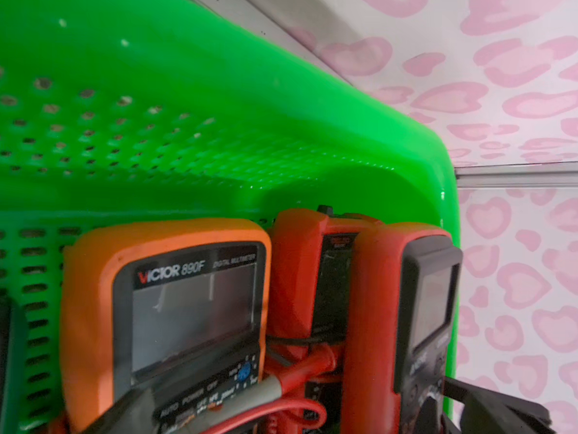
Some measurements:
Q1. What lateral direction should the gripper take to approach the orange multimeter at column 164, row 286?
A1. left

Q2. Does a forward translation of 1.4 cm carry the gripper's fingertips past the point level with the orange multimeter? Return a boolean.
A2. False

